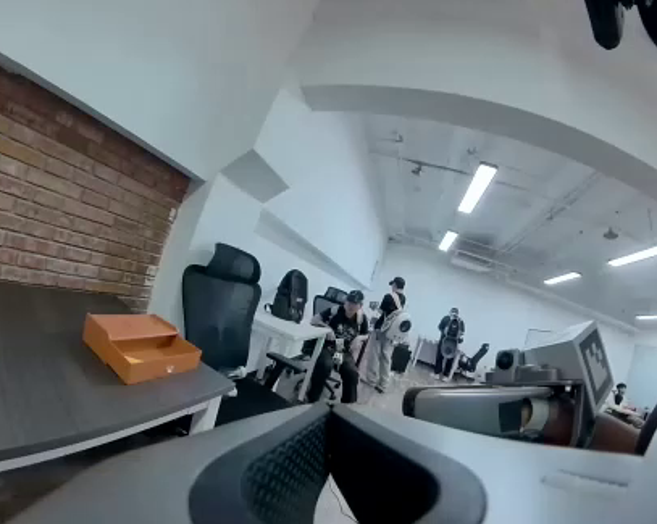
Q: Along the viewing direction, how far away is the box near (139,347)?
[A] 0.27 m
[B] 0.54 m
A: [B]
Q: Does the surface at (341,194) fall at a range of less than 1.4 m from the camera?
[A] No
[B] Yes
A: [A]
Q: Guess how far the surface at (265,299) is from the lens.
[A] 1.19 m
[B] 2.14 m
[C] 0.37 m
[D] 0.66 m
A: [B]
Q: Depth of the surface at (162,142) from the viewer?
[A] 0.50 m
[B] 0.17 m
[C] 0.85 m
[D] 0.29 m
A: [C]
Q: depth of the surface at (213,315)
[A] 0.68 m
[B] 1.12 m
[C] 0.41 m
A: [B]
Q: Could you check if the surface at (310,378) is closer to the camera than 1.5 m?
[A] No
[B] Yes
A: [A]
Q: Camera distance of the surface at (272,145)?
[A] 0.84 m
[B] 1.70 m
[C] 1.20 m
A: [C]
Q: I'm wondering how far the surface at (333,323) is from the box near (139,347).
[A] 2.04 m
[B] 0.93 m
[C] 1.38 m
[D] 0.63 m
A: [A]
